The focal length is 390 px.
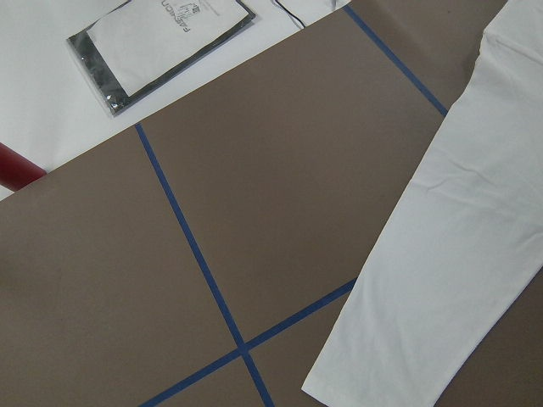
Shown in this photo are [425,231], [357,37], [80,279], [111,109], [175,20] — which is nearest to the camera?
[425,231]

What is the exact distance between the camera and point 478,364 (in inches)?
17.35

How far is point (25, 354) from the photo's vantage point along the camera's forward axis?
537mm

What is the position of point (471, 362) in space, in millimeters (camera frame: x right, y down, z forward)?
(224, 176, 443)

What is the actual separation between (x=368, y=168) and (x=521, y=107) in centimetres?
22.5

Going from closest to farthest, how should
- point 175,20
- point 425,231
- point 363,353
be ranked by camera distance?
point 363,353 < point 425,231 < point 175,20

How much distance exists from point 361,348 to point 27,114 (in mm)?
818

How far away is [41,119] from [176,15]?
14.42 inches

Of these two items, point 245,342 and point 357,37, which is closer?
point 245,342

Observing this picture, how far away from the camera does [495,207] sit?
0.499 metres

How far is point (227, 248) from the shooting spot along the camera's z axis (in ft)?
1.784

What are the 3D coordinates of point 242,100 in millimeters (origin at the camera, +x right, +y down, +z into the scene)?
(-47, -169, 631)

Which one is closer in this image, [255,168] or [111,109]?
[255,168]

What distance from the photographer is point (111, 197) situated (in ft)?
1.987

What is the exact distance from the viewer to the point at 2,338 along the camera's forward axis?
55.1cm

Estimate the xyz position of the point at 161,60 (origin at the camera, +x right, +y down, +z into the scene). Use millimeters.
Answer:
(-231, -305, 828)

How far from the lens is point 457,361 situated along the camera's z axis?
44.5cm

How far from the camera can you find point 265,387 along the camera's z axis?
0.471m

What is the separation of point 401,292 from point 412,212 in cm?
10.6

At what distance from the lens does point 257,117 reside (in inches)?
24.16

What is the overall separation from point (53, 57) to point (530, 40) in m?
0.936

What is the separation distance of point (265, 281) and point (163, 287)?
5.61 inches

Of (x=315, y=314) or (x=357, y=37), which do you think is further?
(x=357, y=37)
